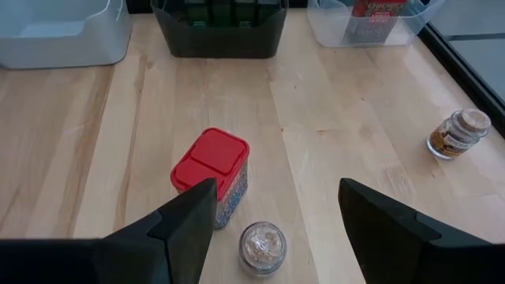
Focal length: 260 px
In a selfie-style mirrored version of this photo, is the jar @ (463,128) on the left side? yes
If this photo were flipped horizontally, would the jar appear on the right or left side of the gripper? left
